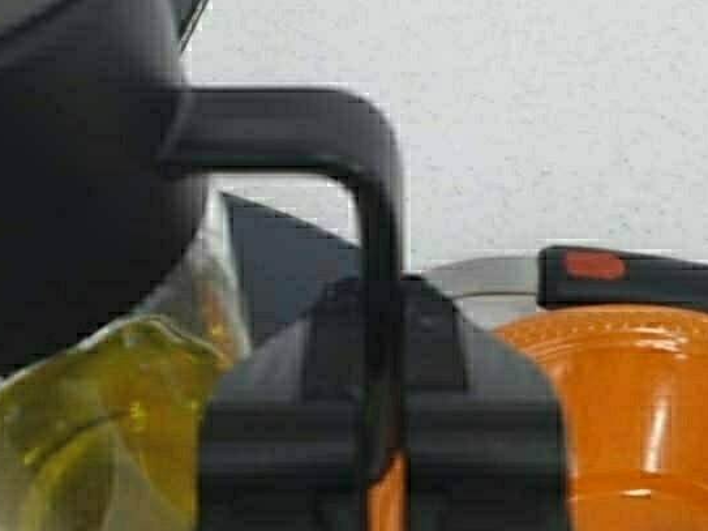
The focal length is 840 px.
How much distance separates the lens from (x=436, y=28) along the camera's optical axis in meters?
0.427

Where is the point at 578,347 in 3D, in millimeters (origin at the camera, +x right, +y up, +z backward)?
(66, -24, -244)

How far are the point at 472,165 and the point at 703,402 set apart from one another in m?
0.144

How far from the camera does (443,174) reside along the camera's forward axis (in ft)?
1.125

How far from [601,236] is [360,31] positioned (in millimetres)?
183

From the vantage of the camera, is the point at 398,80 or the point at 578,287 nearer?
the point at 578,287

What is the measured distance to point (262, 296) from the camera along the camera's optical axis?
0.298 m

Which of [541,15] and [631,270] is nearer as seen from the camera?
[631,270]

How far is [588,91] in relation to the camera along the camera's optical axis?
1.237 feet

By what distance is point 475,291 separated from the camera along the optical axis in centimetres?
28.4

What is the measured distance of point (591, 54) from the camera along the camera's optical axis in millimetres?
400

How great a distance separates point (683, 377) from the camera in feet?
0.794

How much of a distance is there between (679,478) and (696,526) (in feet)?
0.047

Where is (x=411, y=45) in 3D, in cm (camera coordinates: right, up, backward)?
(2.9, 11.0, -41.6)

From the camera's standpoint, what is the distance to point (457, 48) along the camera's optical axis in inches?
16.18

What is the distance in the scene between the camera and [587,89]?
0.379 m

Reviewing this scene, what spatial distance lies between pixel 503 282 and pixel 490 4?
0.706 ft

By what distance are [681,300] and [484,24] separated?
0.708ft

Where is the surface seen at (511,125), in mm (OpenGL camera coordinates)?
(69, 61, -362)

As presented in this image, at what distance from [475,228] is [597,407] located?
96 mm
